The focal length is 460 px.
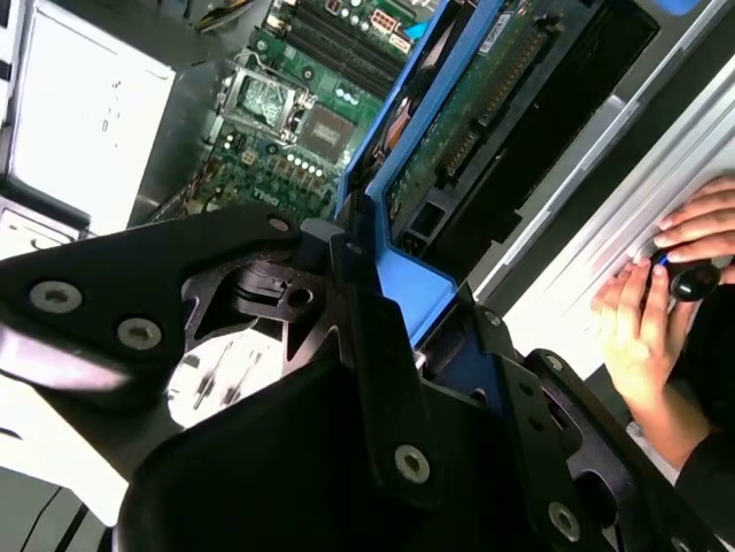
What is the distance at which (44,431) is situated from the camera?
6.6cm

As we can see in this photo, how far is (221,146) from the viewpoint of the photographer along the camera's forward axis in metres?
0.419

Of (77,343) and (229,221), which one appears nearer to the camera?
(77,343)

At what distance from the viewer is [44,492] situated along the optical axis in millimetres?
1156

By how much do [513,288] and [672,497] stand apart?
22.3cm

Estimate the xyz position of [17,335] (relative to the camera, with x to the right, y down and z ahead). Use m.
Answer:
(-0.047, 0.008, 0.060)

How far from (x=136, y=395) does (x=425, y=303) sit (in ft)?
0.282

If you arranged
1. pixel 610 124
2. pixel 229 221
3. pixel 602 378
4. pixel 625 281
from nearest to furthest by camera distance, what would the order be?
pixel 229 221, pixel 610 124, pixel 625 281, pixel 602 378

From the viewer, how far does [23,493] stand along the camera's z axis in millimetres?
1128

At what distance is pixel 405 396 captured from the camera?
0.077m

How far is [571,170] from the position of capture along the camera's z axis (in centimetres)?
27.6

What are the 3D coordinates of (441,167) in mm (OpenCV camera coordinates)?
(22, -31, 130)

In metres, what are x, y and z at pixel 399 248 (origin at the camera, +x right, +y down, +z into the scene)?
(0.009, -0.007, 0.130)

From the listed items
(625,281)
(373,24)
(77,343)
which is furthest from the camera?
(625,281)

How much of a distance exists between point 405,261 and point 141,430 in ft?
0.263

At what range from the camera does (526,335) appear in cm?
54.7

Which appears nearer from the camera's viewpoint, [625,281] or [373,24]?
[373,24]

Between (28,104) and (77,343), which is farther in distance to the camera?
(28,104)

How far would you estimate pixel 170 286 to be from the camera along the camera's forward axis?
0.256 ft

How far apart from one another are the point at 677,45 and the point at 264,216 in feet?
0.838

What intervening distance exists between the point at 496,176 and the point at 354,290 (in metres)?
0.057

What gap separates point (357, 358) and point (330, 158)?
0.366 meters

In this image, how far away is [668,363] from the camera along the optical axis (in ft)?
1.628
